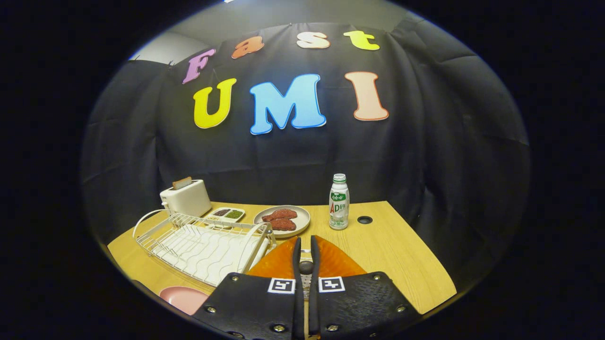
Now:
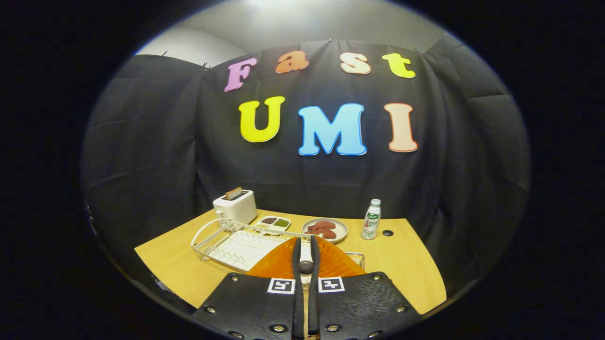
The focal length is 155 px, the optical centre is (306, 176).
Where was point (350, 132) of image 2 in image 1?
[305, 103]
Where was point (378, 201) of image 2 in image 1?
[342, 176]
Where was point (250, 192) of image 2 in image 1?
[200, 181]
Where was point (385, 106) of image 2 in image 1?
[346, 75]
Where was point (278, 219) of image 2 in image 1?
[231, 210]
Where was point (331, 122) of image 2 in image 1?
[283, 95]
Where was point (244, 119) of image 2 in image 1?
[197, 107]
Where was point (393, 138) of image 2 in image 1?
[358, 106]
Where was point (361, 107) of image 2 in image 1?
[317, 77]
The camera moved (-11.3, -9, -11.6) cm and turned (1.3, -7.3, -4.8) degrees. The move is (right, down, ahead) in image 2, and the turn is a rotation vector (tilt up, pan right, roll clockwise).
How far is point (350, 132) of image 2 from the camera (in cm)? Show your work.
Match in image 1: (305, 103)
Lens distortion: too large to triangulate
Depth ≈ 72.3 cm
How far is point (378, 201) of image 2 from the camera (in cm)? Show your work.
Match in image 1: (342, 176)
Lens distortion: too large to triangulate
Depth ≈ 53.6 cm
